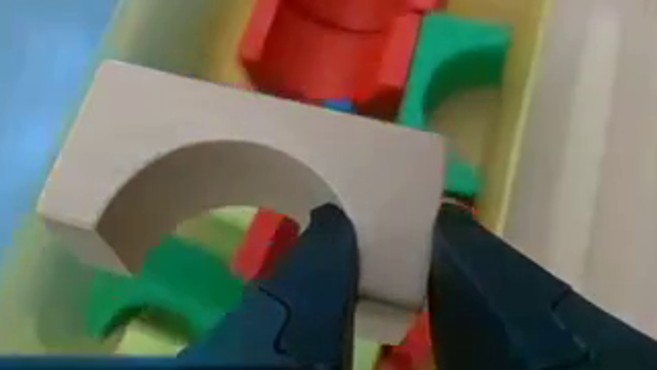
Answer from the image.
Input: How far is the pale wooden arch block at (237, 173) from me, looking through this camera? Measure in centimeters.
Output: 11.6 cm
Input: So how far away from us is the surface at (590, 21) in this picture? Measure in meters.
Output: 0.247 m
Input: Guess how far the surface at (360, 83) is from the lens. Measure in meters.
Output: 0.225 m
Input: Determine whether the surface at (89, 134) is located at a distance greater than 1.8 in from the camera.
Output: yes
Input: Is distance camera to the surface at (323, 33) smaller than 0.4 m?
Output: yes
